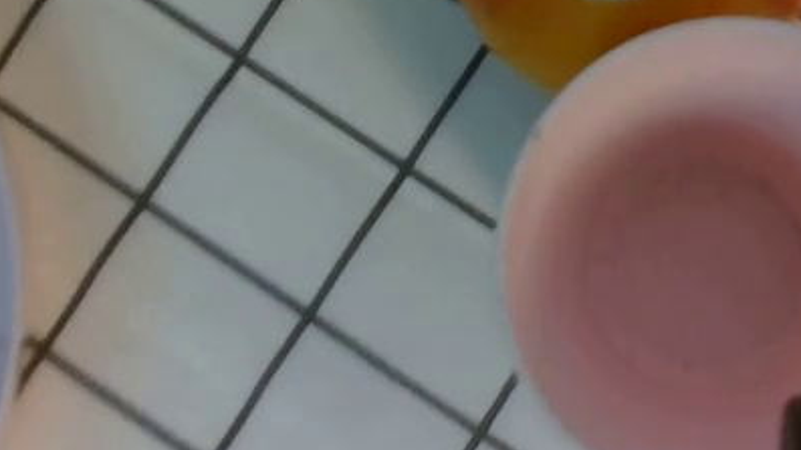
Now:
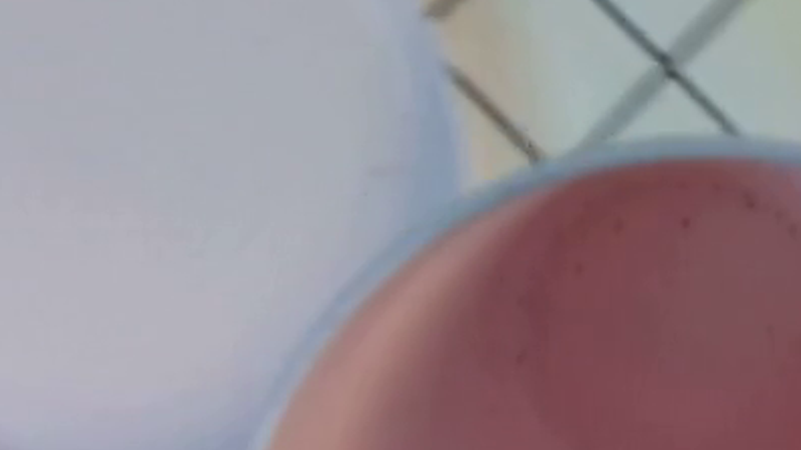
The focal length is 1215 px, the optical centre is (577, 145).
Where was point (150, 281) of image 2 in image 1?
out of view
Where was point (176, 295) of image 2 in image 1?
out of view
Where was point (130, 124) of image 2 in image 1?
out of view
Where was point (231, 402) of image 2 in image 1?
out of view
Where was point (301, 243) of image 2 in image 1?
out of view
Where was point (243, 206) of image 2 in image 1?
out of view
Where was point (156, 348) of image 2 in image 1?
out of view
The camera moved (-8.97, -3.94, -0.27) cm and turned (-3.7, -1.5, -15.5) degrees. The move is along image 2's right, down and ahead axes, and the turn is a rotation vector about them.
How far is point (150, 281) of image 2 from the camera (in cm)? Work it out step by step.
Match in image 1: out of view, so can't triangulate
Depth by eye ≈ 31.5 cm
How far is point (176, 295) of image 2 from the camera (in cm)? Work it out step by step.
Match in image 1: out of view, so can't triangulate
Depth by eye ≈ 31.4 cm
